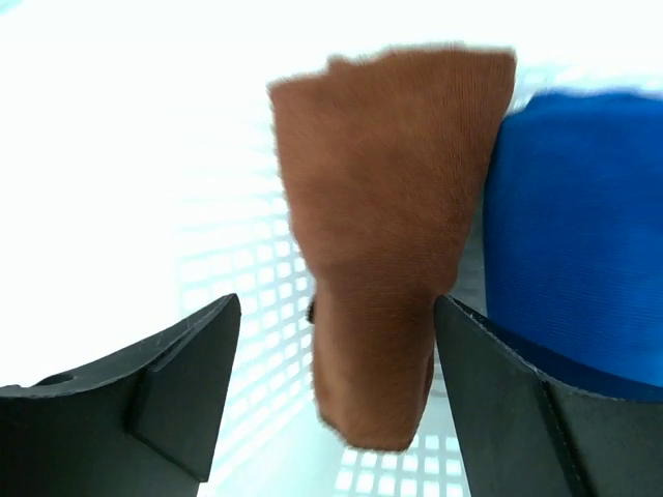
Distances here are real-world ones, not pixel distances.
- How far is the spot at (x=571, y=290) to the spot at (x=337, y=188)? Roughly is fine.
- 4 inches
- Is the distance from the camera to the spot at (x=47, y=463) greater than the distance to the spot at (x=587, y=271)?
- no
- From where this photo was taken, how far away is the spot at (x=571, y=290)? Roughly is fine.
- 6 inches
